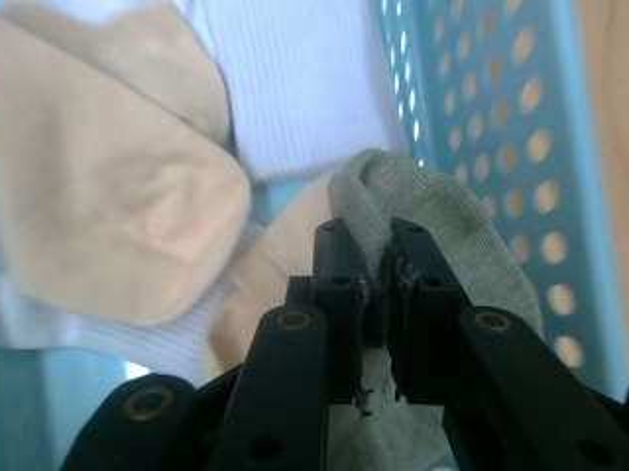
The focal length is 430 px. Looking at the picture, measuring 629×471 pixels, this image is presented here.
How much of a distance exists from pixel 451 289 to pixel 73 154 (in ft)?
0.443

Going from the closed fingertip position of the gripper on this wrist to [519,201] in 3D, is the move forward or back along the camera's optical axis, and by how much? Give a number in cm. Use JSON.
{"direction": "forward", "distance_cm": 2.1}

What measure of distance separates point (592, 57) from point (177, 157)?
0.197 m

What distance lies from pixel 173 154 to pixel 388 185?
8.3cm

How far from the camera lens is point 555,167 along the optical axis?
116mm

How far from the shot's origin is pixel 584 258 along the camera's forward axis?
110 mm

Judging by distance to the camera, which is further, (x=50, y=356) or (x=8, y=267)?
(x=50, y=356)

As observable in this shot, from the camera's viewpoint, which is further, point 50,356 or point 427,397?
point 50,356

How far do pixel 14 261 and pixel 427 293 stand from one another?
0.141m

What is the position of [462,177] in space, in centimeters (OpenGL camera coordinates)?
(5.8, 2.3, -16.6)

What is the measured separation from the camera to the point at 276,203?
178mm

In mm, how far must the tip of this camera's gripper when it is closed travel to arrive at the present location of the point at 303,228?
61

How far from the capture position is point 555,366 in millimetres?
60

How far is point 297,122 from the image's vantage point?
17.6cm

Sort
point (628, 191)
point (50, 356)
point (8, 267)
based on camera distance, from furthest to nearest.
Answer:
point (628, 191)
point (50, 356)
point (8, 267)

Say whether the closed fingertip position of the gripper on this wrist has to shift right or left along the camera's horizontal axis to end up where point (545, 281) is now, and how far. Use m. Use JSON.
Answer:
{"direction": "right", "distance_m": 0.055}

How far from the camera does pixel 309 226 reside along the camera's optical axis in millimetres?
170

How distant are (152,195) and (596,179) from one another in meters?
0.143

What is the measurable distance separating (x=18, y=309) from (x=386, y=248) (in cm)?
13.9

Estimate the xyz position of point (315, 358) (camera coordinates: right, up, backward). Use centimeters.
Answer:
(0.0, -1.8, -6.3)

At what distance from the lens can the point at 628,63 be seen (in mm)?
202

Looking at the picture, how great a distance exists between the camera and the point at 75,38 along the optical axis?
6.18 inches

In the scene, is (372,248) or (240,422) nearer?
(240,422)

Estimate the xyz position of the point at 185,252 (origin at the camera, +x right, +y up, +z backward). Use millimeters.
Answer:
(-49, -6, -165)

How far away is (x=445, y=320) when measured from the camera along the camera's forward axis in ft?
0.253

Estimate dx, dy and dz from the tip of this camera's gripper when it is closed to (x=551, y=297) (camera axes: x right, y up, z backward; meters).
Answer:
(0.054, -0.011, -0.004)

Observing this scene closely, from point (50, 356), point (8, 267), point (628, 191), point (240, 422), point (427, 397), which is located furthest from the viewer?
point (628, 191)
